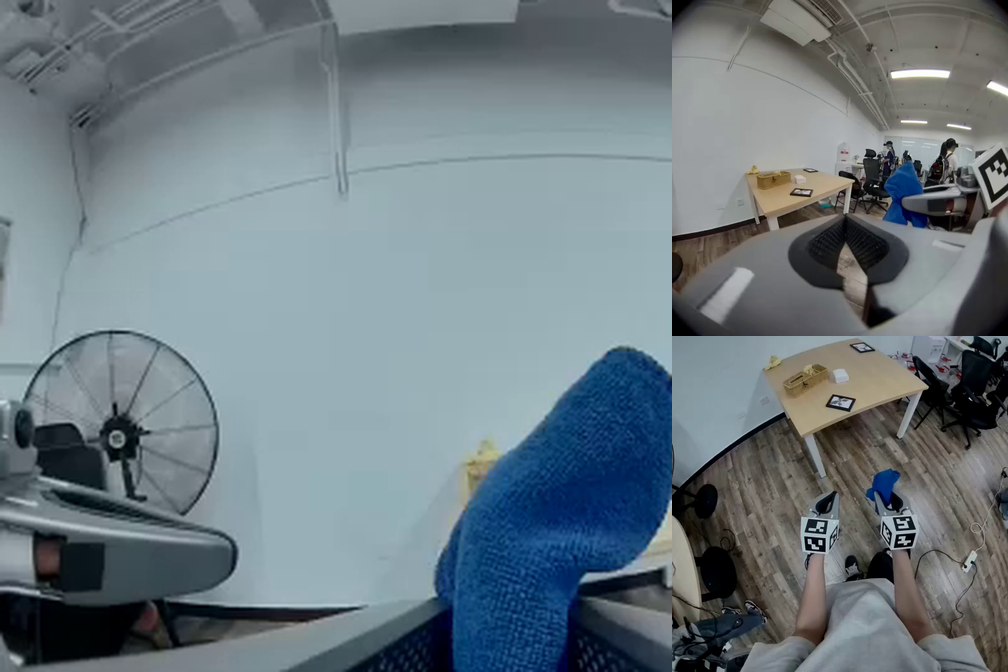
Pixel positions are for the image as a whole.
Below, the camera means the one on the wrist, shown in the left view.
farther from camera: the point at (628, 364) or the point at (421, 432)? The point at (421, 432)
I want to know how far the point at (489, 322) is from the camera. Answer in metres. 1.52 m
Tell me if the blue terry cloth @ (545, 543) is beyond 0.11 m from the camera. No
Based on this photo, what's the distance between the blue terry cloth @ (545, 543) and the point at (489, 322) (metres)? 1.57 m
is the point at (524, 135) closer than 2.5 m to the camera Yes
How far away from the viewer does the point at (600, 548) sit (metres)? 0.07 m
